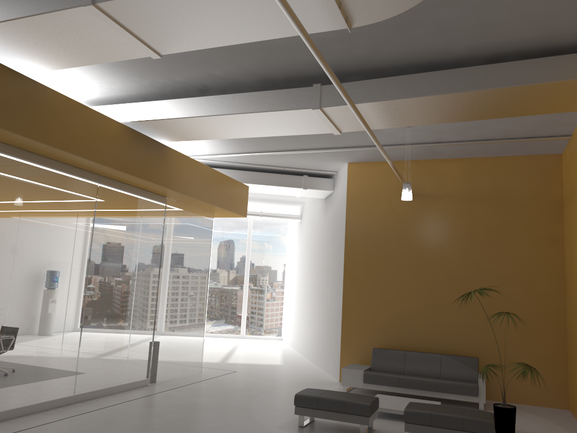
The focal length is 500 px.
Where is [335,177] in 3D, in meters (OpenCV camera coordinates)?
(1.10, -0.91, 11.66)

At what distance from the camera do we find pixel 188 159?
348 inches

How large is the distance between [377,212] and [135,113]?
520 cm

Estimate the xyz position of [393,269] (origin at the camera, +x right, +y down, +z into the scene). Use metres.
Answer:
(2.08, 1.05, 9.94)

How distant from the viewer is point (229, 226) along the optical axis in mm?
18151

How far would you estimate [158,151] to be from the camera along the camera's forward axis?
26.3 ft

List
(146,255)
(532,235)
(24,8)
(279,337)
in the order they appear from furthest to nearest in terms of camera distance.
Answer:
1. (279,337)
2. (532,235)
3. (146,255)
4. (24,8)

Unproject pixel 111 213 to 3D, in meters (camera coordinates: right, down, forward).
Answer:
(-2.74, -0.05, 7.75)

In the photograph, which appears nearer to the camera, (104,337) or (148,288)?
(104,337)

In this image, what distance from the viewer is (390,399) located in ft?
25.6

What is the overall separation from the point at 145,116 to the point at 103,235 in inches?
75.6

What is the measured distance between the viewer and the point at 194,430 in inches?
238

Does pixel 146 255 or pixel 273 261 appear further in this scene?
pixel 273 261

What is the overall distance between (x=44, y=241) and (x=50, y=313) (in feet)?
3.18

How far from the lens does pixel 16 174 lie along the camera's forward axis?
6173 mm

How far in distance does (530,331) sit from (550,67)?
529cm

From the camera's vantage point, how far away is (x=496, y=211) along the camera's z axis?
30.9ft

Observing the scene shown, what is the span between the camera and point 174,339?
9.30 meters

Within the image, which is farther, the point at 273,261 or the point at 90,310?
the point at 273,261

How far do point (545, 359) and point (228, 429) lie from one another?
19.1 feet

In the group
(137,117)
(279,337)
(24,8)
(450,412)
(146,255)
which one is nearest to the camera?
(24,8)

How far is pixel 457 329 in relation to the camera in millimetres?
9336

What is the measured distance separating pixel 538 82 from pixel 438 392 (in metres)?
5.28
